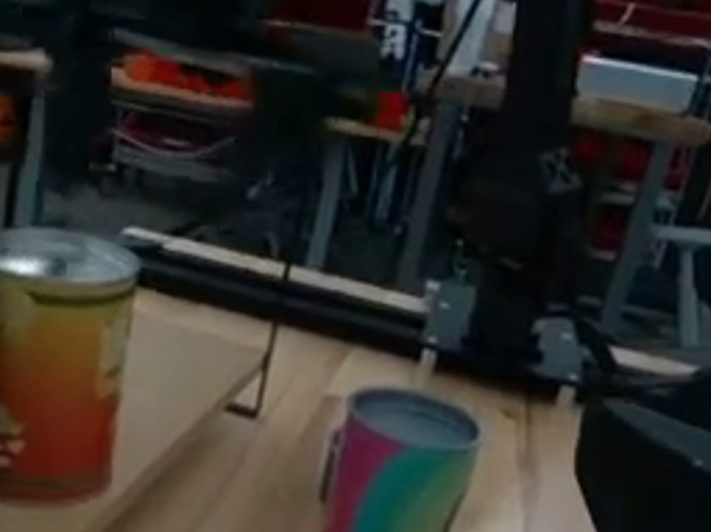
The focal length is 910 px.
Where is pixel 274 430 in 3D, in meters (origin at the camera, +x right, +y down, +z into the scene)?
(-0.053, 0.105, 0.575)

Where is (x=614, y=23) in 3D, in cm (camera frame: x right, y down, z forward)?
(97.2, -93.1, 369.8)

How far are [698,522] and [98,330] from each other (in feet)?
0.953

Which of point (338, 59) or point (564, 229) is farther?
point (564, 229)

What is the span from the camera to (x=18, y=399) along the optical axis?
1.130 ft

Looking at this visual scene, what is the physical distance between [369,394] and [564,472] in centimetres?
22.9

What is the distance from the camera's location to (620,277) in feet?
9.879

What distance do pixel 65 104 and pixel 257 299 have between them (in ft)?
1.228

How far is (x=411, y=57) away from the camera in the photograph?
277.7 centimetres

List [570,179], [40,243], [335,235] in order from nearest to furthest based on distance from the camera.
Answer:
1. [40,243]
2. [570,179]
3. [335,235]

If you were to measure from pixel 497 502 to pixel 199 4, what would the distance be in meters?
0.342

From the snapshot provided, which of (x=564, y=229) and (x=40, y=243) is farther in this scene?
(x=564, y=229)

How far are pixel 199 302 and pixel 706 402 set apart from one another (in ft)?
1.362

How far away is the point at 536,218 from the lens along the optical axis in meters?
0.704

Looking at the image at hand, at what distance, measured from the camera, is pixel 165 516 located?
44.7cm

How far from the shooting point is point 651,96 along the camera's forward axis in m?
2.747

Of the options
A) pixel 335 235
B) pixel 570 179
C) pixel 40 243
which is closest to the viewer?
pixel 40 243

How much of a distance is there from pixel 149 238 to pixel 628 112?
2.007 m

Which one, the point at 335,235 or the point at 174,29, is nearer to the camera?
the point at 174,29

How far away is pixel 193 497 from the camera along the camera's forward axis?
473mm

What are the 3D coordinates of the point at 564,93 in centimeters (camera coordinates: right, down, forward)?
(14.5, -12.3, 68.0)

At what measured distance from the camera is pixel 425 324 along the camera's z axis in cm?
79.0

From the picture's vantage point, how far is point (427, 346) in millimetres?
755
